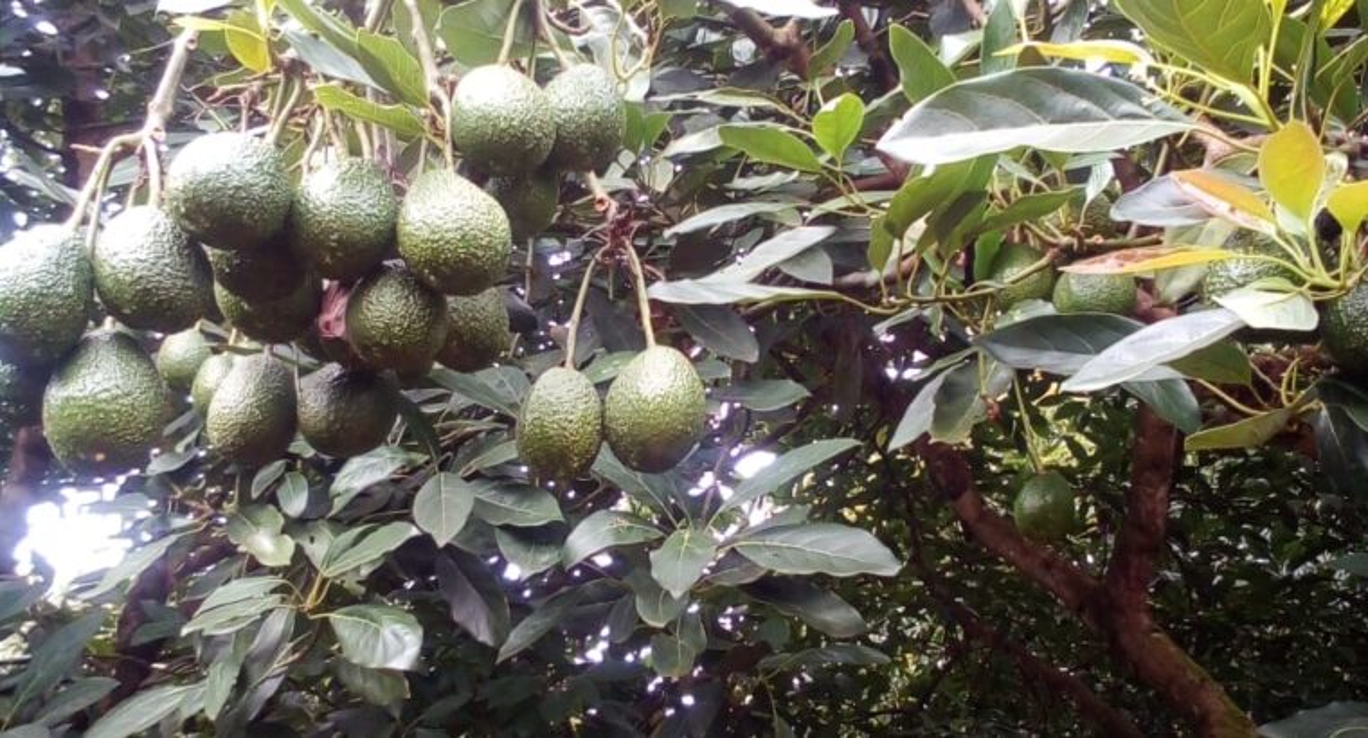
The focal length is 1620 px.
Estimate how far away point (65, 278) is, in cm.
98.4
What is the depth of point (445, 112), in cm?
101.1
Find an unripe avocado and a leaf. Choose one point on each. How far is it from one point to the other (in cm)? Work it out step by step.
Unripe avocado: pixel (105, 405), depth ≈ 100.2 cm
Leaf: pixel (1030, 117), depth ≈ 89.3 cm
Offset across the image ≈ 57.3 cm
Depth offset = 100.2 − 89.3 = 10.9 cm
Distance = √(offset across the image² + depth offset²) = √(57.3² + 10.9²) = 58.3 cm
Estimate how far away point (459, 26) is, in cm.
108.2
